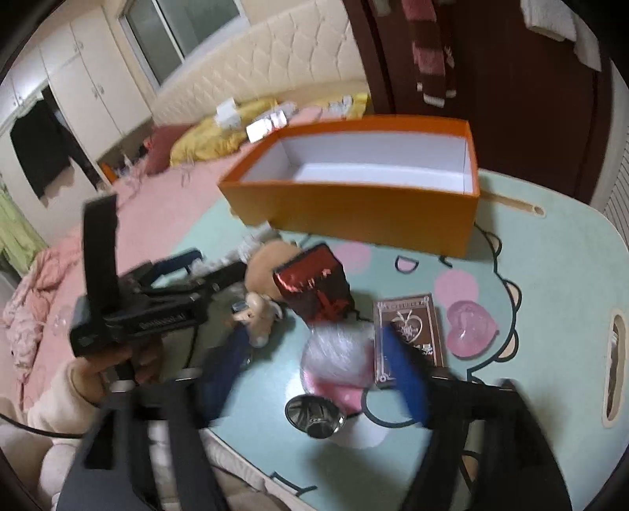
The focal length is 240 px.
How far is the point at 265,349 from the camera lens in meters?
0.170

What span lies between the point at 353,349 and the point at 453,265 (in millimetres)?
106

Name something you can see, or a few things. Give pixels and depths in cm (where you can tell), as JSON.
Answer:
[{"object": "dark red box", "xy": [315, 287], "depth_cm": 12.7}, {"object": "crumpled clear plastic wrapper", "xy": [335, 354]}, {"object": "pink heart-shaped dish", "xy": [472, 329], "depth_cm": 12.1}, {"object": "card box", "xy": [409, 333]}, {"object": "shiny metal cup", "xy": [315, 414], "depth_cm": 11.8}]

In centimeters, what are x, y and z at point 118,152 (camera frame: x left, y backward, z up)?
(165.7, -139.8, 94.8)

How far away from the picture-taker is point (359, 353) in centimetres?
12.6

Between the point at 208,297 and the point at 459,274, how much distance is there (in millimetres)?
185

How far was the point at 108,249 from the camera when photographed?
0.119 meters

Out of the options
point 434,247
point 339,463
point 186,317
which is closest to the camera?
point 339,463

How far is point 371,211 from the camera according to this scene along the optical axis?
0.170m

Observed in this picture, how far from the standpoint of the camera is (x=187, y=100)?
1113 mm

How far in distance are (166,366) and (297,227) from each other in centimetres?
18.8

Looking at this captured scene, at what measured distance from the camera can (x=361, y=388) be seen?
5.24 inches

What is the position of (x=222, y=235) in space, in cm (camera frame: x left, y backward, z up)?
(11.2, -28.3, 3.5)

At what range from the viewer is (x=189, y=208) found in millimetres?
606

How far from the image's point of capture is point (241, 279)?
0.199 m

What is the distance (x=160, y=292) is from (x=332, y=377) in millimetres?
134

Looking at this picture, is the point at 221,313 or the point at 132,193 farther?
the point at 132,193
